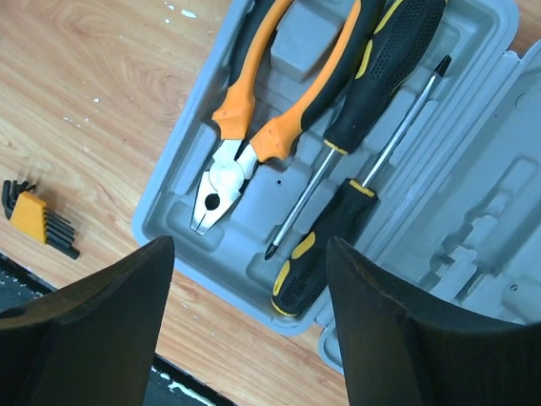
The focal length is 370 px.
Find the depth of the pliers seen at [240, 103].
About 187 millimetres

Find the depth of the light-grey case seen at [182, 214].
About 228 millimetres

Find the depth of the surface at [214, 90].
About 195 millimetres

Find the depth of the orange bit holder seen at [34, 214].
About 238 millimetres

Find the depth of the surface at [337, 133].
About 184 millimetres

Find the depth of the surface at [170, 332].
About 258 millimetres

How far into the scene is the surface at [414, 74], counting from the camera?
About 181 millimetres

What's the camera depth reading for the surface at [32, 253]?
About 264 millimetres

